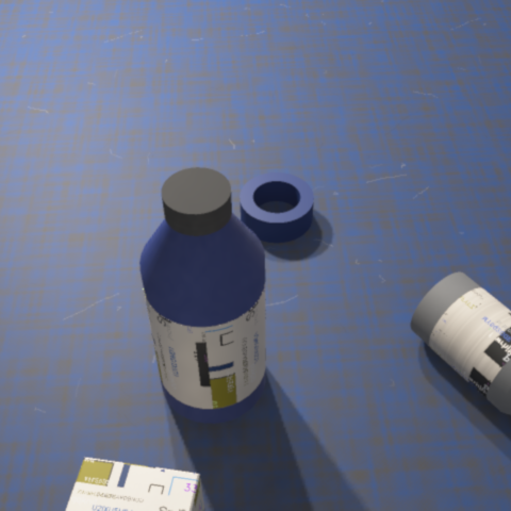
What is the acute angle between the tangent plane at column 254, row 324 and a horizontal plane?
Roughly 90°
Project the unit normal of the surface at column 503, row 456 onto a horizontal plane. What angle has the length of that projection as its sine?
Roughly 0°
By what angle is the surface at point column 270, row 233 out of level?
Roughly 90°
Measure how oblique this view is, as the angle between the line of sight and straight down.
Roughly 43°
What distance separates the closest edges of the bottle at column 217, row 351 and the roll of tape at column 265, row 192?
Roughly 3.2 inches
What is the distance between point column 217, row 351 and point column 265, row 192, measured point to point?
Roughly 7.2 inches
